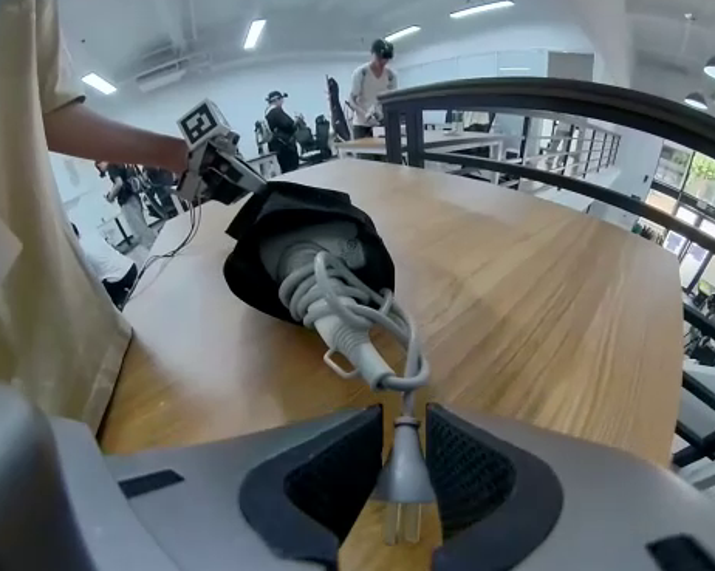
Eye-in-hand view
Query: Verify: the spot at pixel (x=533, y=99) has smaller depth from the camera than the spot at pixel (x=564, y=347). Reply YES or NO.
Result: NO
Query: Where along the depth axis is the spot at pixel (x=485, y=81), counting from the camera? Answer in a sentence.
Result: The camera is 440 mm from the spot at pixel (x=485, y=81).
Query: How far is the spot at pixel (x=578, y=322) located from the spot at pixel (x=423, y=393)? Tell me briefly.
Result: Straight line: 161 mm.
Query: From this vantage point, how far off is the spot at pixel (x=578, y=322)? Tell me briefly.
Result: 153 mm, roughly.
